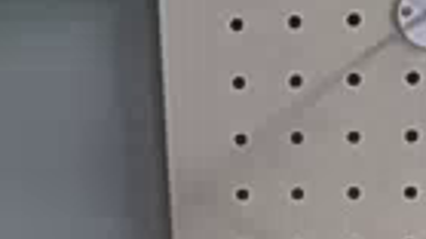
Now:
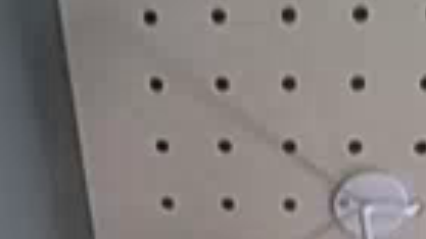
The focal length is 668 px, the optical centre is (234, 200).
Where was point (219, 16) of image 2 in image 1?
[298, 194]
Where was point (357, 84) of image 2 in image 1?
out of view
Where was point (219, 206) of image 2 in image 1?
out of view
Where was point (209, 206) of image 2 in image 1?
out of view
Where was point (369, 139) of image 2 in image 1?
out of view
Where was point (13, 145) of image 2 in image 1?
out of view
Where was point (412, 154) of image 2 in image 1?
out of view
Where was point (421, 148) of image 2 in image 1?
out of view
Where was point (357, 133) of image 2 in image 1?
out of view
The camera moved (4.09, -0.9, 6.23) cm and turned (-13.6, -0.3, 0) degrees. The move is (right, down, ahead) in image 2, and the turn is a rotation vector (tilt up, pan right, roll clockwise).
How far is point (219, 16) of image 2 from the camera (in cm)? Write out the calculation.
In image 1: (298, 194)
Lens distortion: small
Without the rotation = (298, 194) rotated by (13.6, 0.3, 0) degrees = (304, 32)
Disparity in x = 304 - 219 = 85 px
Pixels from centre = 304 - 234 = 70 px
Depth = (focal length * move right - pixels from centre * move ahead) / disparity = (668 * 4.09 - 70 * 6.23) / 85 = (2732.12 - 436.1) / 85 = 2296.02 / 85 = 27.0 cm
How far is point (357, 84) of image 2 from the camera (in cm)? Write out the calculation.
In image 1: out of view, so can't triangulate
Depth by eye ~ 28.1 cm
